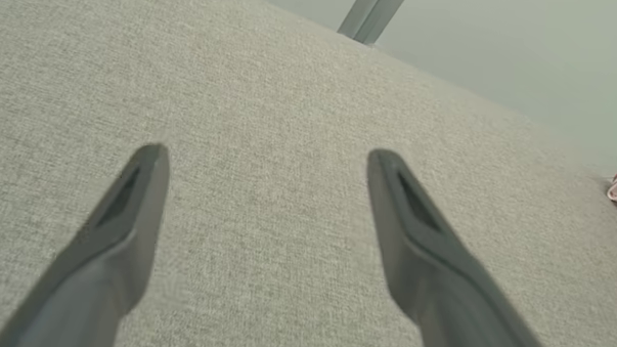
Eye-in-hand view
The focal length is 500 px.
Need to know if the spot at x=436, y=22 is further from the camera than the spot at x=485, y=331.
yes

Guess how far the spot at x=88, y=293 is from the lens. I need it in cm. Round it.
7

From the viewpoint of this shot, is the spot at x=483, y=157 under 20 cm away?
no

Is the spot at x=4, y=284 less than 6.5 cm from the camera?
no

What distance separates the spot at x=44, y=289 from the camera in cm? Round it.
7

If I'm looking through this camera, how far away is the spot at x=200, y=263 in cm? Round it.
20

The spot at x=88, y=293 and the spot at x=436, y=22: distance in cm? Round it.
73

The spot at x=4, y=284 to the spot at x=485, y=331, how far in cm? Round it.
15

